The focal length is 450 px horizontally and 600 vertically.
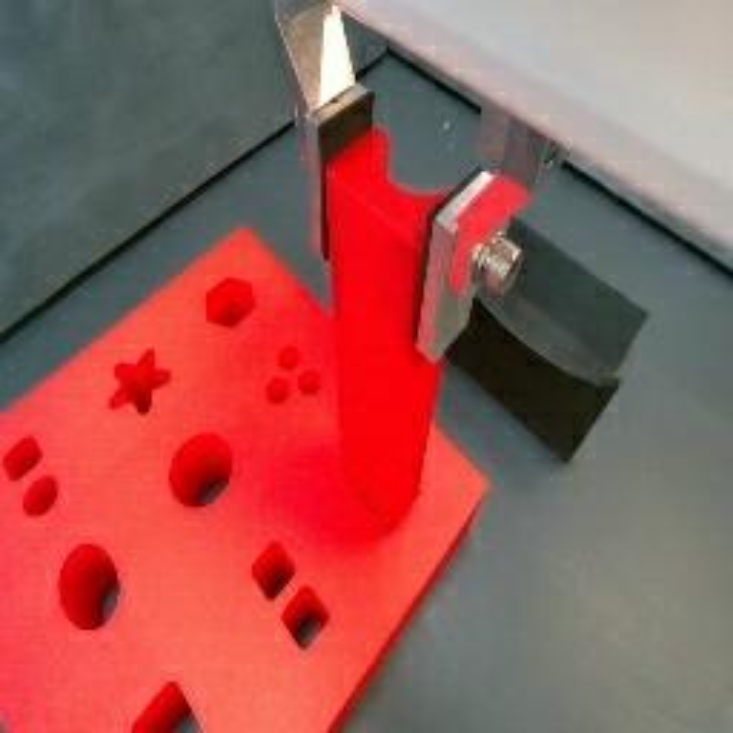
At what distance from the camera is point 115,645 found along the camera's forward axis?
211mm

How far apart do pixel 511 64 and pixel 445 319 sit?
63mm

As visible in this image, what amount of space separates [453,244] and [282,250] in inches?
12.07

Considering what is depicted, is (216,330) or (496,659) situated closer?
(496,659)

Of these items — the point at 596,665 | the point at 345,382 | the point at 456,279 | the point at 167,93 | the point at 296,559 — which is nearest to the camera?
the point at 456,279

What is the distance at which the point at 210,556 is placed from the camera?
231 mm

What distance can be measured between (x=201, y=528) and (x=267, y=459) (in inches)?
1.74

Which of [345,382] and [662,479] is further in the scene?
[662,479]

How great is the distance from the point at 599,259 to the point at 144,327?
0.380 metres

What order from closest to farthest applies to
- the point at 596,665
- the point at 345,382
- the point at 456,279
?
1. the point at 456,279
2. the point at 345,382
3. the point at 596,665

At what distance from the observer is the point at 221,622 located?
217 mm

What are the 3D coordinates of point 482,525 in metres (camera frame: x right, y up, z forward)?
(0.081, -0.076, 0.292)

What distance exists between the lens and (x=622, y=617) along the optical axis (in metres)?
0.268

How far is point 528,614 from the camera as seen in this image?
0.878ft

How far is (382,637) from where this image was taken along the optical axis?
0.216 m

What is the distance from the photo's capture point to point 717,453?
12.51 inches

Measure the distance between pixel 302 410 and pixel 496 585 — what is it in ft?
0.473

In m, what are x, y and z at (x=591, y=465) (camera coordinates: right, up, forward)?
(0.164, -0.050, 0.312)

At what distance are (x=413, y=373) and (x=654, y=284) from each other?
34.1cm

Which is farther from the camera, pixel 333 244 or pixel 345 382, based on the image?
pixel 345 382

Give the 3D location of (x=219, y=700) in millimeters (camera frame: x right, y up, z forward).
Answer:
(-63, -113, 203)

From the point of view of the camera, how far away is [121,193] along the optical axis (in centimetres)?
38.6

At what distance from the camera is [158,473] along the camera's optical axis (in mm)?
250
